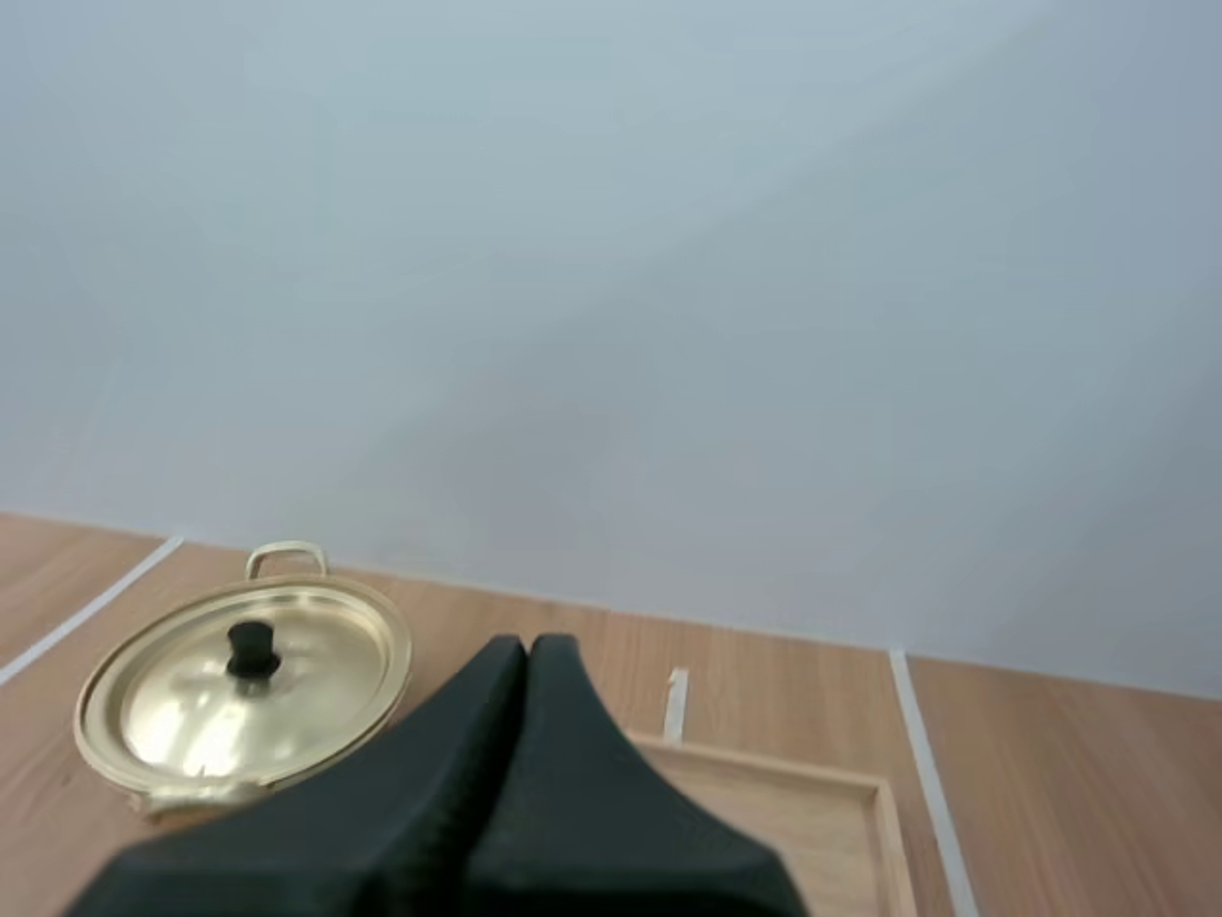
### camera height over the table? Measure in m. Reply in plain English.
The camera is 0.374 m above the table.

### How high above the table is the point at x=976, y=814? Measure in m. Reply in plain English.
Measured up from the table, the point at x=976, y=814 is at 0.000 m.

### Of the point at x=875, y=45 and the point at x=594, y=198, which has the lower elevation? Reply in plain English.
The one that's lower is the point at x=594, y=198.

